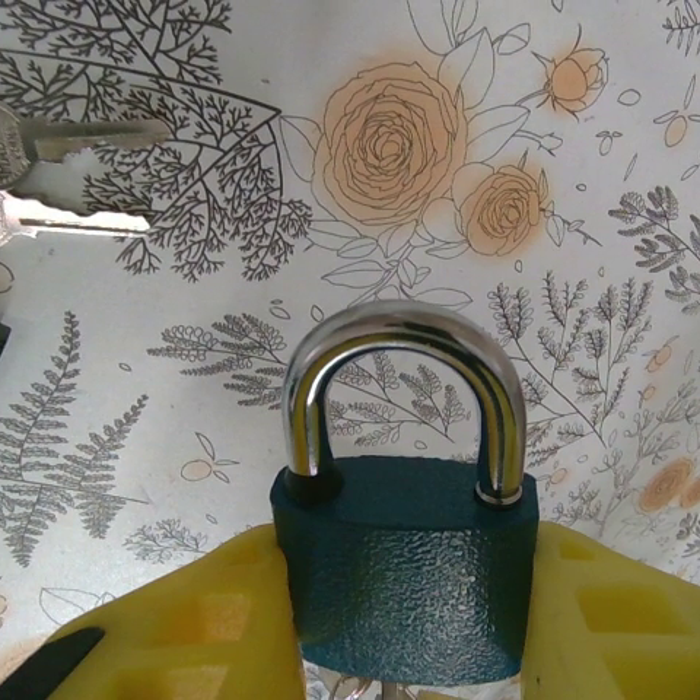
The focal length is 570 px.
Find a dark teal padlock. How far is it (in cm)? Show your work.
Position in the image: (410, 550)
Endpoints: (271, 493), (535, 493)
Span in pixels = 535 − 271 = 264 px
Actual span ≈ 3.9 cm
Distance = focal length × actual span / span in pixels = 570 × 3.9 / 264 = 8.4 cm
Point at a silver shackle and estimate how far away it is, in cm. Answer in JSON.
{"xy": [426, 328], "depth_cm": 7.1}
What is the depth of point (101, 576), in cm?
16.8
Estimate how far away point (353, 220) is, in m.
0.144
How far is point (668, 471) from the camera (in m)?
0.306
